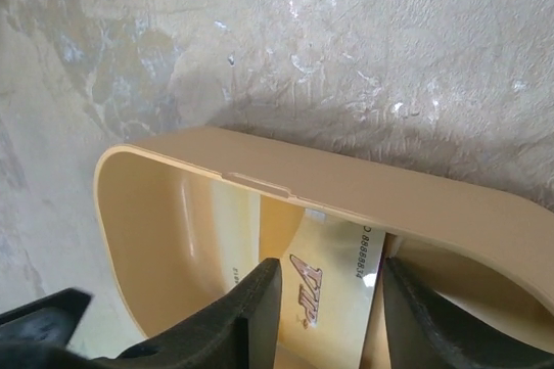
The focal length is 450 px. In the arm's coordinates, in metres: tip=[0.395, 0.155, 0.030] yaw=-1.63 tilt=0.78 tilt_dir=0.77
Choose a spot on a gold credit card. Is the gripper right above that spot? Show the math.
Gold credit card: at (326, 248)
Going straight down, the gripper lands at: (343, 258)
Gap right in the image ≈ -0.007 m
Gap up in the image ≈ 0.001 m
Image right, in the arm's axes = (cos(yaw), sin(yaw)) = (cos(-1.63), sin(-1.63)) = (-0.059, -0.998)
Image up, in the arm's axes = (-sin(yaw), cos(yaw)) = (0.998, -0.059)
Move = gap right × image right + gap up × image up = -0.007 × (-0.059, -0.998) + 0.001 × (0.998, -0.059) = (0.001, 0.007) m
New position = tip + move = (0.395, 0.155) + (0.001, 0.007) = (0.396, 0.162) m
Length of the move = √(0.001² + 0.007²) = 0.007 m
Lined up (within 0.02 m)? 0.007 < 0.02, so yes
